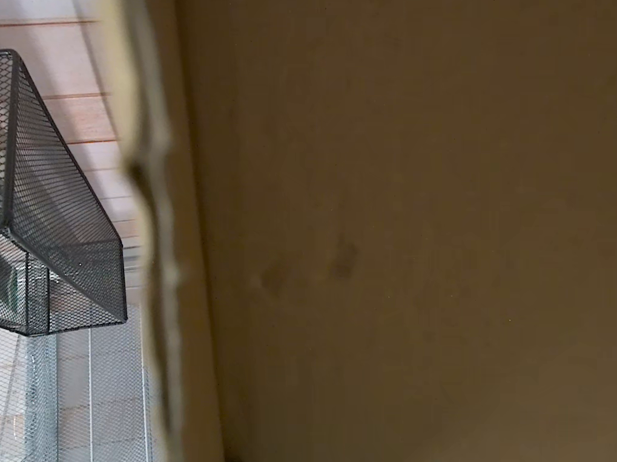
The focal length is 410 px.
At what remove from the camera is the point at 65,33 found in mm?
277

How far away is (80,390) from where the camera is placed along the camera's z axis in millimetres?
556

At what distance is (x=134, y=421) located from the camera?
0.565m

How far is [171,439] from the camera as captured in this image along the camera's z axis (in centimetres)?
6.3

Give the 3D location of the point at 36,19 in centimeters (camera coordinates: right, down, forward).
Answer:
(-19.2, -14.1, 26.1)

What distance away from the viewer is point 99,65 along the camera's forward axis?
30.9 centimetres

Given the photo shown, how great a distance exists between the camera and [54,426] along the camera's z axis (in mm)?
512

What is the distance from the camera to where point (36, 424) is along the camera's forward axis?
498 mm

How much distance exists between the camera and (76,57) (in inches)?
11.66

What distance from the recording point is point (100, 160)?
419 mm
